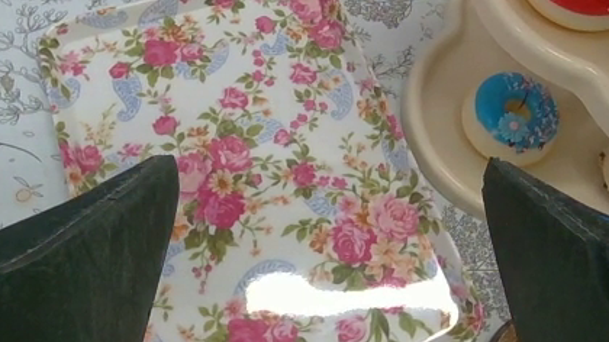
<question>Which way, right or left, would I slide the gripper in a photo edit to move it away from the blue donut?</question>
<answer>left</answer>
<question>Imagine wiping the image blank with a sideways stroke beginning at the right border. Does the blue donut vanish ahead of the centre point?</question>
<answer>yes</answer>
